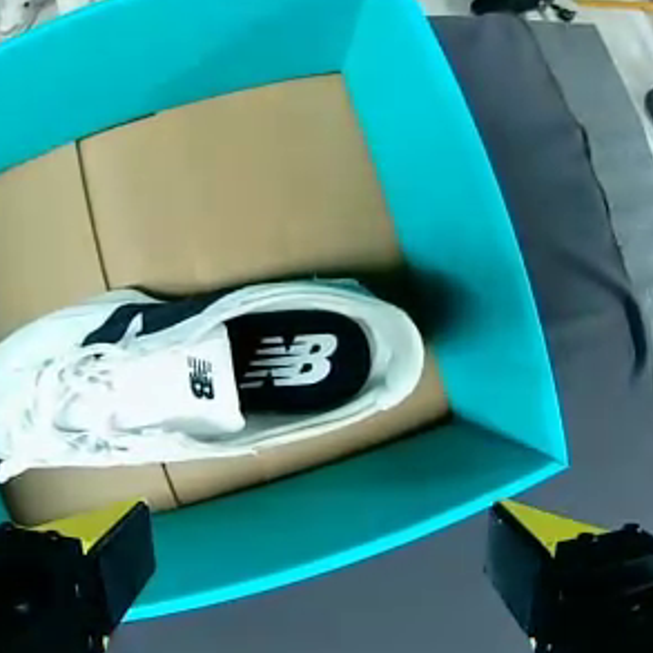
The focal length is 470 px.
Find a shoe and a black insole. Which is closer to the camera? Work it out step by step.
Shoe: at (125, 377), depth: about 21.8 cm
Black insole: at (304, 357), depth: about 27.7 cm
Depths: 21.8 < 27.7
Closer to the camera: shoe
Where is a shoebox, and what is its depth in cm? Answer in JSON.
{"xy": [255, 121], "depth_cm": 31.5}
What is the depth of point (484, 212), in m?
0.212
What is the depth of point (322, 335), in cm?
27.7
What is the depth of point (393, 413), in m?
0.328
